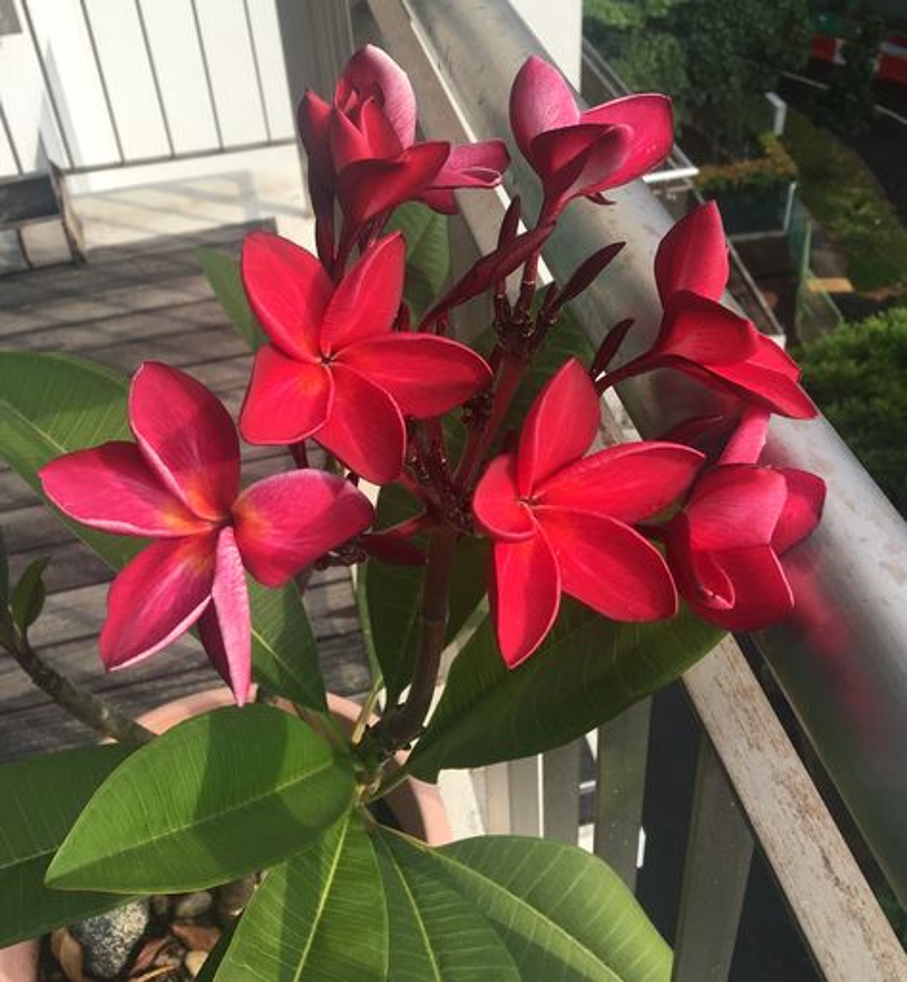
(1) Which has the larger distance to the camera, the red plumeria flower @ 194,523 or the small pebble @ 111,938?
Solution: I'd go with the small pebble.
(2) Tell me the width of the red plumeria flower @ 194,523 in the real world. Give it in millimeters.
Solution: 80 millimeters wide.
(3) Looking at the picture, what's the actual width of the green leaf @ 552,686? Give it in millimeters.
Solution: Close to 46 millimeters.
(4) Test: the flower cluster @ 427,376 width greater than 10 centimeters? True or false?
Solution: true
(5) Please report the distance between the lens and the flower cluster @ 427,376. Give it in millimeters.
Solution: Roughly 480 millimeters from the viewpoint.
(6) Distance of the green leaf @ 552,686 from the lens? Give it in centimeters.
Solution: About 60.6 centimeters from the camera.
